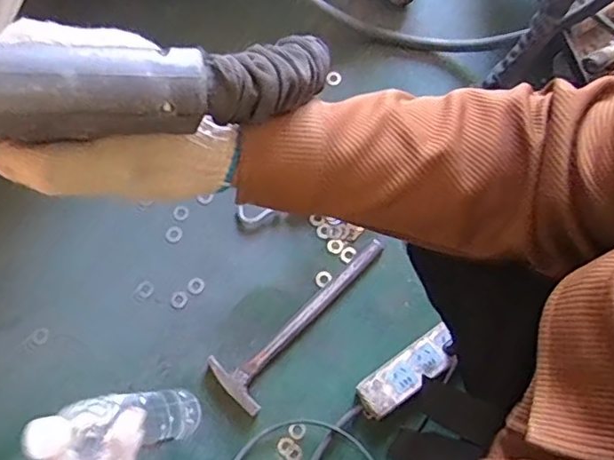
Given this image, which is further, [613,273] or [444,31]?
[444,31]

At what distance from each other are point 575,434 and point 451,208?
15.6 cm

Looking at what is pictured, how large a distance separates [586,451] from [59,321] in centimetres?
74.2

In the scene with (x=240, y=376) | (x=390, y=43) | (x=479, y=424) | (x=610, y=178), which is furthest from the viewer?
(x=390, y=43)

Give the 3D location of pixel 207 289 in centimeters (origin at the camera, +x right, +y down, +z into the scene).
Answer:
(-14.7, 8.8, 84.6)

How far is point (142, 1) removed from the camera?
92.7cm

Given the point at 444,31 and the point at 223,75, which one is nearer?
the point at 223,75

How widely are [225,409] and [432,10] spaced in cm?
70.8

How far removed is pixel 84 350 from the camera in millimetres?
832

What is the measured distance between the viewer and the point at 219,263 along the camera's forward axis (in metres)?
0.870

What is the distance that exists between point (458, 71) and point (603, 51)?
20.4 centimetres

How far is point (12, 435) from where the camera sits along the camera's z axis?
796mm

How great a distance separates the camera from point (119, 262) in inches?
33.22

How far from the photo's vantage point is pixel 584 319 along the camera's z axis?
0.954 ft

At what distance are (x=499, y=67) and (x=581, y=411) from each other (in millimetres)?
608

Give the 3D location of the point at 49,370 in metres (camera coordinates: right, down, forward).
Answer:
(-0.370, 0.202, 0.823)

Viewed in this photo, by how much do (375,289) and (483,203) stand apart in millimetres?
488

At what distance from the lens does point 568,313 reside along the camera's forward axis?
11.84 inches

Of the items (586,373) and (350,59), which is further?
(350,59)

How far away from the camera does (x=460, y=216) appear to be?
15.31 inches

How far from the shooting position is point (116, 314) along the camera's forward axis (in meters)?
0.838

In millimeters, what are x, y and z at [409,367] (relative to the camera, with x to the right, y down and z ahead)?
(137, 184, 772)

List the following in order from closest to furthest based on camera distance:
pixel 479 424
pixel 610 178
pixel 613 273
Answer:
pixel 613 273
pixel 610 178
pixel 479 424
